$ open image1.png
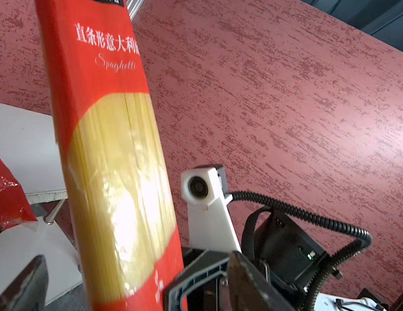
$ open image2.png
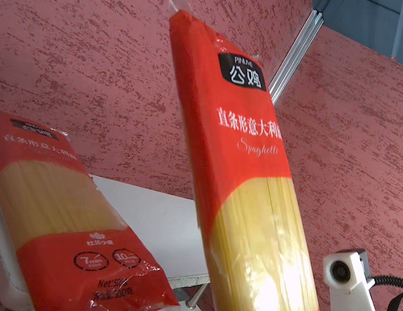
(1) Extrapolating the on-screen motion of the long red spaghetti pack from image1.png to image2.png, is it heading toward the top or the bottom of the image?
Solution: the bottom
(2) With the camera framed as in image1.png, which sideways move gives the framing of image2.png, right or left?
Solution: left
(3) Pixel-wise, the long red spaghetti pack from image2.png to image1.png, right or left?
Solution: left
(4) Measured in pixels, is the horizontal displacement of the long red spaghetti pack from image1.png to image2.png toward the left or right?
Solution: right
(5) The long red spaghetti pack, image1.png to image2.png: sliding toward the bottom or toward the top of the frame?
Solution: toward the bottom
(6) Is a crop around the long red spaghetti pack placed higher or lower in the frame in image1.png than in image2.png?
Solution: higher
